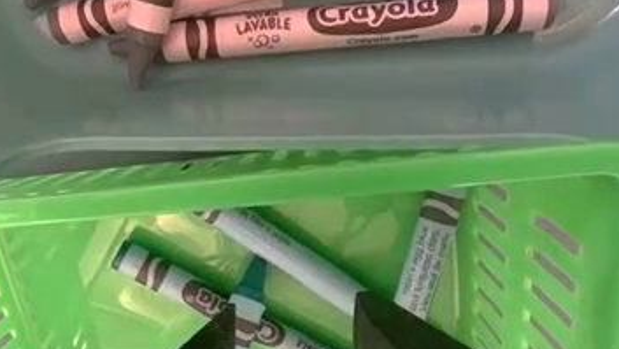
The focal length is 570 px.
which is nearer, the point at (458, 327) or the point at (86, 69) Answer: the point at (86, 69)
Does the point at (444, 25) fall at a range of less than 30 centimeters from the camera? Return a boolean. Answer: true
Distance from camera: which is greater, the point at (442, 323) or the point at (581, 227)? Answer: the point at (442, 323)
how far away is the point at (4, 104) from the camera in this shot
(Unit: centimeters) Answer: 10.9 centimeters
How far back from the lens is the point at (595, 335), in centimeters? Answer: 9.2 centimeters
